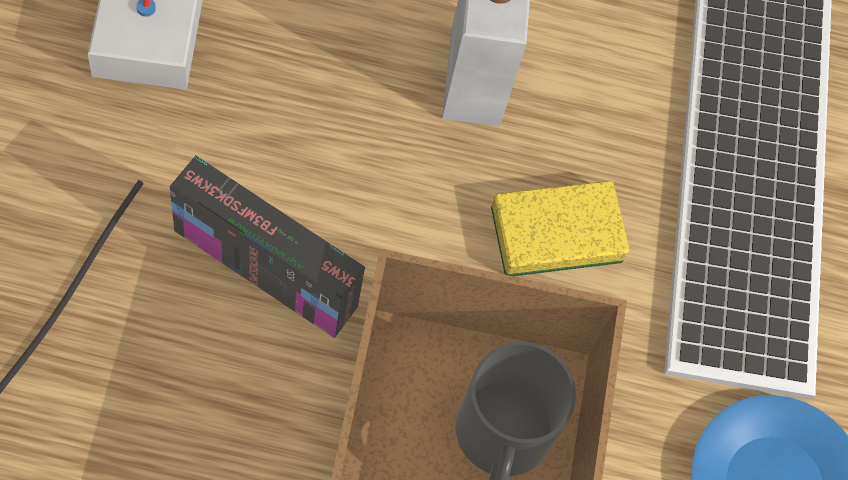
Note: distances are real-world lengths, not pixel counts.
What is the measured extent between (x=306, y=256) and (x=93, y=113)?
0.271 m

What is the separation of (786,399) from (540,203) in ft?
0.883

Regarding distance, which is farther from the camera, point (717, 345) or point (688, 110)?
point (688, 110)

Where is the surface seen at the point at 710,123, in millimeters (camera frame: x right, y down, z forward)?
(263, -107, 1425)

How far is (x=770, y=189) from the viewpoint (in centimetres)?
140.4

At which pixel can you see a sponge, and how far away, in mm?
(559, 228), 1356 mm

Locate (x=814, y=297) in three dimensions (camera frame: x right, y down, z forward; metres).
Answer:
(0.344, 0.051, 1.369)

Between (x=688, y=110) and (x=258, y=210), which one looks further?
(x=688, y=110)

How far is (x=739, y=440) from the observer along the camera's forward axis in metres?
1.317

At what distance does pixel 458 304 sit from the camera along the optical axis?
1288mm

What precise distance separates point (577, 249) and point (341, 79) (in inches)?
10.63

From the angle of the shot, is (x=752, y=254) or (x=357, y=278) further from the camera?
(x=752, y=254)

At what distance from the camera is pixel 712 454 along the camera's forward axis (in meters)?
1.303

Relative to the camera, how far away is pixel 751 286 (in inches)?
53.69

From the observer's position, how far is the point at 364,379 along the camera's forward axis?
1.308m

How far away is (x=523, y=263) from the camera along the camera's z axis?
1.340m

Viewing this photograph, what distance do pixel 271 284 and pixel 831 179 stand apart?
0.528 meters

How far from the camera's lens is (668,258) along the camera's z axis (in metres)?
1.385
